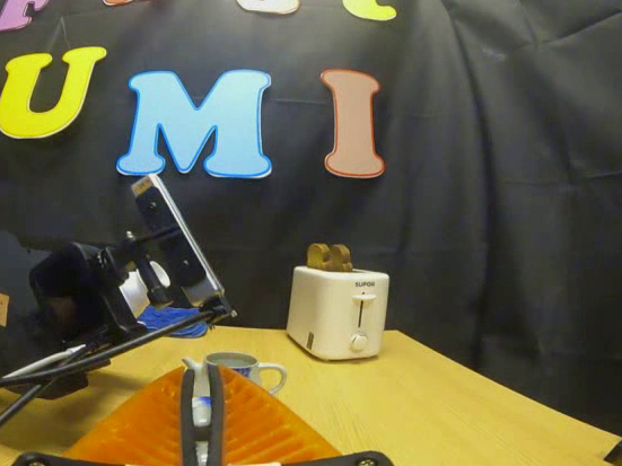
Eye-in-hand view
[INFO] nearer item, the spot at pixel column 110, row 237 vs the spot at pixel column 373, row 380: spot at pixel column 373, row 380
[INFO] sensor-to-spot at pixel column 190, row 349 distance (centimeters): 56.9
[INFO] depth at the spot at pixel column 201, row 182 (centimeters): 76.7
[INFO] lens-to-spot at pixel column 66, row 134 distance (centimeters): 68.7
[INFO] the spot at pixel column 145, row 99 depth value (centimeters): 74.4
[INFO] range to the spot at pixel column 251, row 50 (centimeters): 81.9
